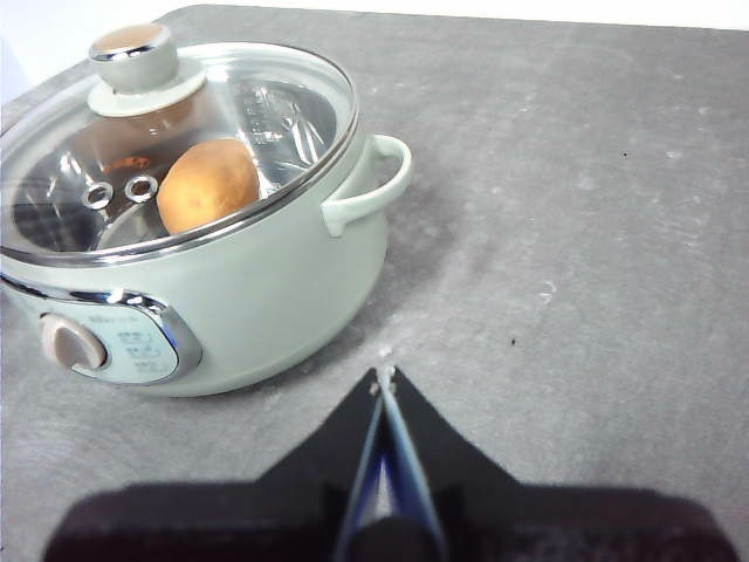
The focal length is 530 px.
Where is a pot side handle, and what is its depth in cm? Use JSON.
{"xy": [342, 210], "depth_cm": 28.6}
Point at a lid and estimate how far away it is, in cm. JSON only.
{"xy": [89, 158], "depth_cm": 38.3}
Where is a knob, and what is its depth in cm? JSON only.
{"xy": [71, 345], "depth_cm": 27.9}
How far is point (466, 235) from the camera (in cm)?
43.2
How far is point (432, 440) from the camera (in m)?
0.092
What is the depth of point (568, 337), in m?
0.350
